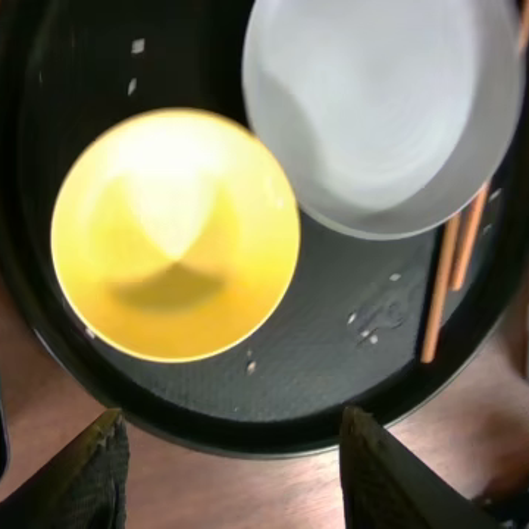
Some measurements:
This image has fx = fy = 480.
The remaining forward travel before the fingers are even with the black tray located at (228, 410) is 16 centimeters.
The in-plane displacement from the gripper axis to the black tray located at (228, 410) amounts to 1 centimeter left and 14 centimeters down.
